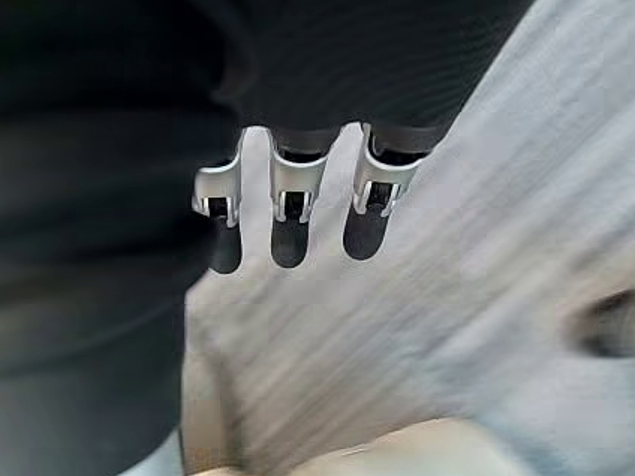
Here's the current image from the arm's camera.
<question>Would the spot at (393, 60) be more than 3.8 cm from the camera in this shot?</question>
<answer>yep</answer>
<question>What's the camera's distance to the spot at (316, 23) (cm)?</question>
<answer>6.6 cm</answer>
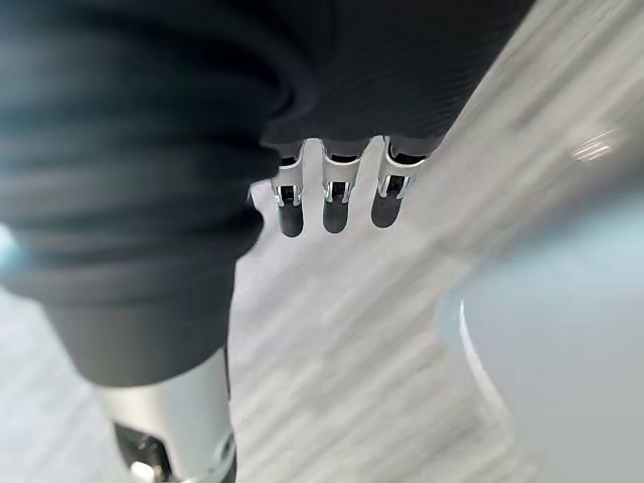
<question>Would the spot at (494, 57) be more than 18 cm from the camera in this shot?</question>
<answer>nope</answer>
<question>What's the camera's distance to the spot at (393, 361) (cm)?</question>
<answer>60.3 cm</answer>
